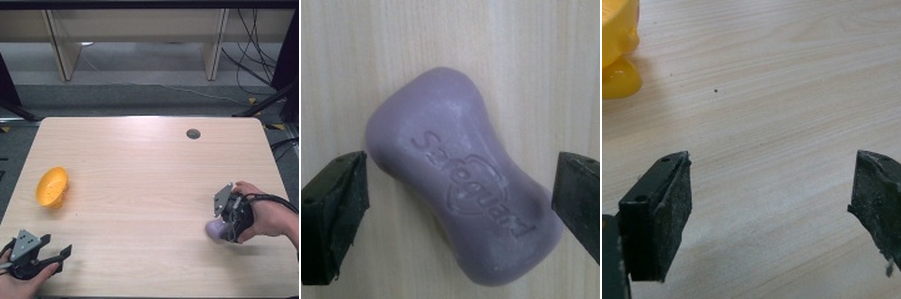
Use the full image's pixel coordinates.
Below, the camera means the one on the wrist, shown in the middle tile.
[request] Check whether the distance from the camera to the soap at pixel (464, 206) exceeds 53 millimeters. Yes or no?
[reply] yes
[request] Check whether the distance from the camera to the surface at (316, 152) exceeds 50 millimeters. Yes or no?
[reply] yes
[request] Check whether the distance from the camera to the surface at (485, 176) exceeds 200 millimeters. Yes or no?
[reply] no
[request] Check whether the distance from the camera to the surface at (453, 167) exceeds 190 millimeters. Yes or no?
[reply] no
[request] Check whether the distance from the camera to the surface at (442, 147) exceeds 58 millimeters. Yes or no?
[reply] yes
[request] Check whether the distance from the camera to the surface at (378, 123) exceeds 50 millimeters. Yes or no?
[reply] yes
